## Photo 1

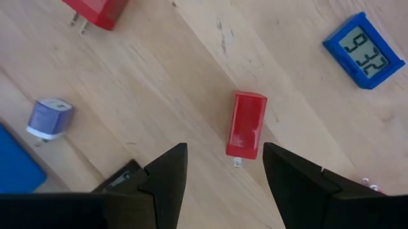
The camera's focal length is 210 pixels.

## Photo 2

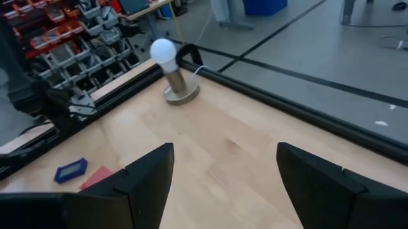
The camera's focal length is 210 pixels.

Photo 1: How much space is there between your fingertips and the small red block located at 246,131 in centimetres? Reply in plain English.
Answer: I estimate 7 cm.
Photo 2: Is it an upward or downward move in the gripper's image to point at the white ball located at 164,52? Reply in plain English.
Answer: Up, toward the white ball located at 164,52.
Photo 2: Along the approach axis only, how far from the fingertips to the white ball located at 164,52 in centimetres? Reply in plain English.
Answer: Estimated 38 cm.
